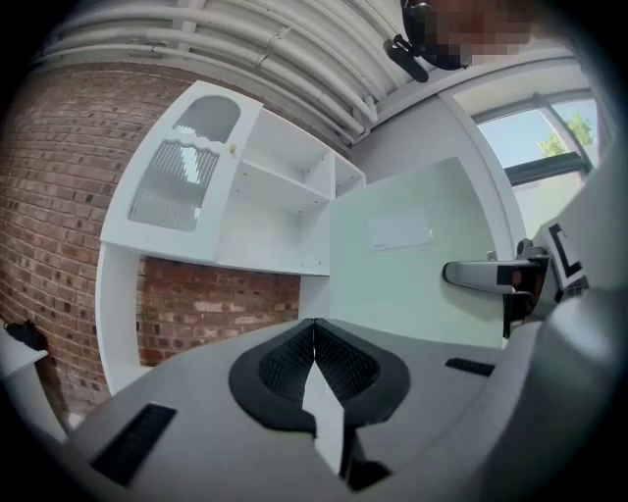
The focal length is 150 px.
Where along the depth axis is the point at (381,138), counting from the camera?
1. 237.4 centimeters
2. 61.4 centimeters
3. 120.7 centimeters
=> 3.
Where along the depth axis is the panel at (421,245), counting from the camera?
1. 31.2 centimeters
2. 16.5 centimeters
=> 2.
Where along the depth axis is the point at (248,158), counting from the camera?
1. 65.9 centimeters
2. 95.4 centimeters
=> 1.
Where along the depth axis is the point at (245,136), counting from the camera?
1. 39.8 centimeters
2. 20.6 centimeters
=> 1.
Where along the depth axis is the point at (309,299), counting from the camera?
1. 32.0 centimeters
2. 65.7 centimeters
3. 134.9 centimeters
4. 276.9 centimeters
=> 2.
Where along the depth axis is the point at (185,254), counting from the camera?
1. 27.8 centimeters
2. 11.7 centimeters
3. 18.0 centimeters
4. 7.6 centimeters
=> 1.
